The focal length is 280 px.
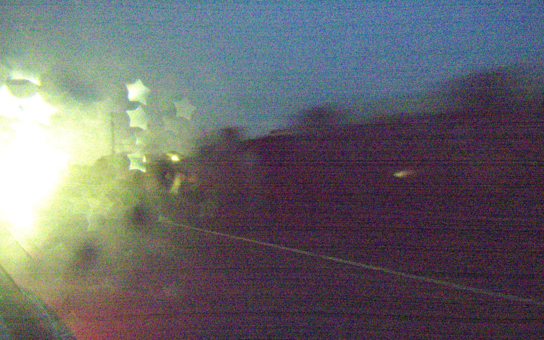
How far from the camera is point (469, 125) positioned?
4965 mm

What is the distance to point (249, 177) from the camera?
8587mm

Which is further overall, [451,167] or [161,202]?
[161,202]

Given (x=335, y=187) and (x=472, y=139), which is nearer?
(x=472, y=139)

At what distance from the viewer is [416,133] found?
217 inches

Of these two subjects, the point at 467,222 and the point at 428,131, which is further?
the point at 428,131

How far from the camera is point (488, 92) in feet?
15.5

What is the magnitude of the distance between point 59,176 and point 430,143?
119 feet

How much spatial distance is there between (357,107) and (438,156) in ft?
6.41

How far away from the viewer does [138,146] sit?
35425 mm

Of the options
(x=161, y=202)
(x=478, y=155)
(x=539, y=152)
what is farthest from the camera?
(x=161, y=202)

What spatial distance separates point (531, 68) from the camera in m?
4.37

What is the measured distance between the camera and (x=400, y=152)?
5702 millimetres

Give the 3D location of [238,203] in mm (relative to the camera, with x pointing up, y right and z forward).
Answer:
(-979, -877, 8357)

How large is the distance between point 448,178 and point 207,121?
7468 millimetres

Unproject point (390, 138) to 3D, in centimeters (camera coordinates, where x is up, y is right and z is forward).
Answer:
(60, 254, 585)

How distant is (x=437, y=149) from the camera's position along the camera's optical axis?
17.2 ft

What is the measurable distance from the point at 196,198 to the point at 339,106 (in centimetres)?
573

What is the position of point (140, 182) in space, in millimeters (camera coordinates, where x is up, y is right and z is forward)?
(-704, -6829, 15209)

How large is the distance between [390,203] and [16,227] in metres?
10.2

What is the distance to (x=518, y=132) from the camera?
14.9 ft

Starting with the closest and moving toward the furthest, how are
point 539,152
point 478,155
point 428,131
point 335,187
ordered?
point 539,152
point 478,155
point 428,131
point 335,187

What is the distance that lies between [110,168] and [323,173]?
1646 centimetres
